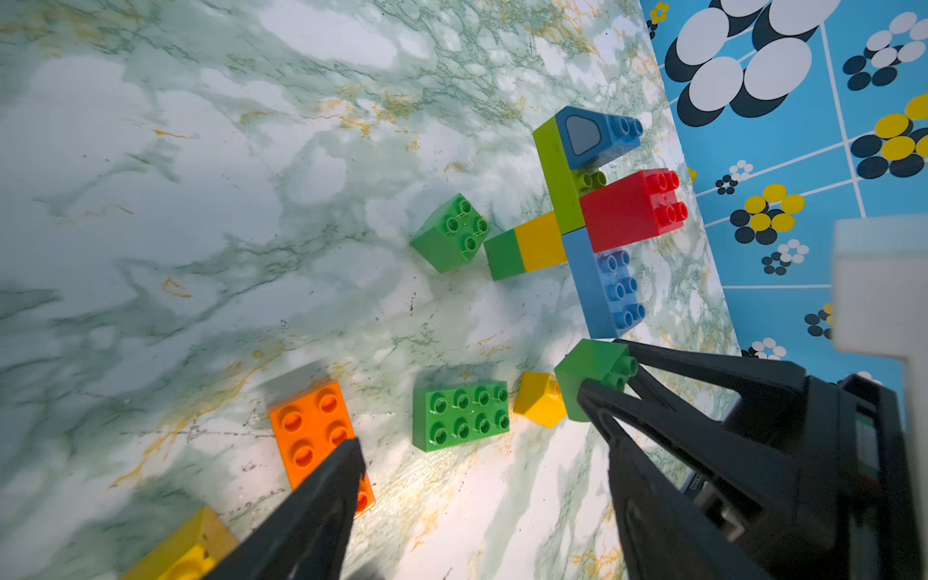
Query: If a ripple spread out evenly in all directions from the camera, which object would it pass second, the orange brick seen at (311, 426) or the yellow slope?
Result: the yellow slope
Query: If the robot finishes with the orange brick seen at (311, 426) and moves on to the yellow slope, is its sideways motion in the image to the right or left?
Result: right
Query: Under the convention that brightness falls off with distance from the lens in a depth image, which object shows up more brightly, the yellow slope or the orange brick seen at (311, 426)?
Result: the orange brick
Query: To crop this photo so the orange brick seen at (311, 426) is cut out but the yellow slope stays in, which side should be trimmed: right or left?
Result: left
